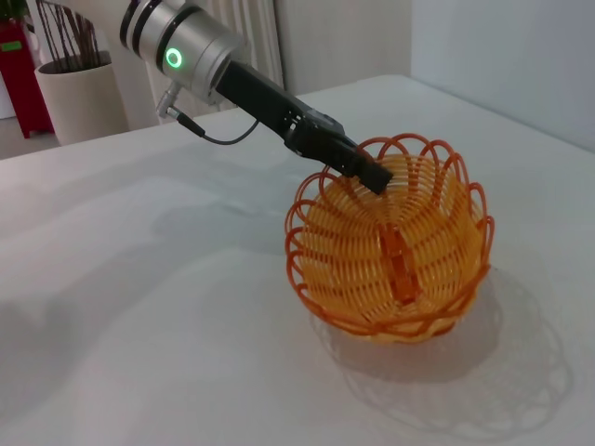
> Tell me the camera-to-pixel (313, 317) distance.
The camera is separated from pixel (313, 317) by 39.0 cm.
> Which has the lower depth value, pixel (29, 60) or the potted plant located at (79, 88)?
Between the potted plant located at (79, 88) and pixel (29, 60), the nearer to the camera turns out to be the potted plant located at (79, 88).
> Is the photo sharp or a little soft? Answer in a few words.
A little soft
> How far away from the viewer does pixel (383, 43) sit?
The distance from the camera to pixel (383, 43) is 146.7 cm.
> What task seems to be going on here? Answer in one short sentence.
A robot arm seems to be handling a basket on a white table.
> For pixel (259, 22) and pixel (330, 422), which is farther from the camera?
Of pixel (259, 22) and pixel (330, 422), the more distant from the viewpoint is pixel (259, 22).
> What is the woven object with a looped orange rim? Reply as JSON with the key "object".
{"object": "basket"}
